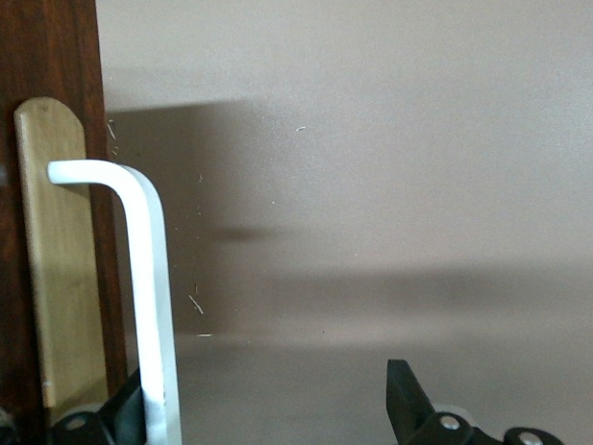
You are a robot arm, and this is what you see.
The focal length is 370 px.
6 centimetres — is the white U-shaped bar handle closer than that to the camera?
No.
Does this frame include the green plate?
No.
